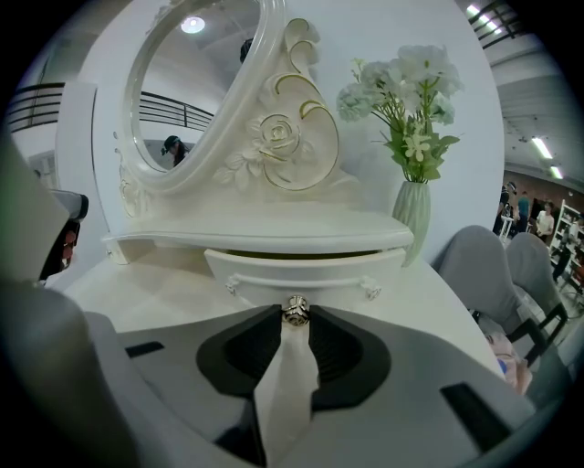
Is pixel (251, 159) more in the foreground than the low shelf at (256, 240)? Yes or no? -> no
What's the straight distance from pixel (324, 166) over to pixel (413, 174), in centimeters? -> ~11.3 centimeters
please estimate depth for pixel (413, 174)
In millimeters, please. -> ~122 millimeters
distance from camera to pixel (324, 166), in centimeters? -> ~17.6 centimeters
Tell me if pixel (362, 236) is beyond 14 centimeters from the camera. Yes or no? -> no
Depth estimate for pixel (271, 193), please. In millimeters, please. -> ~208 millimeters
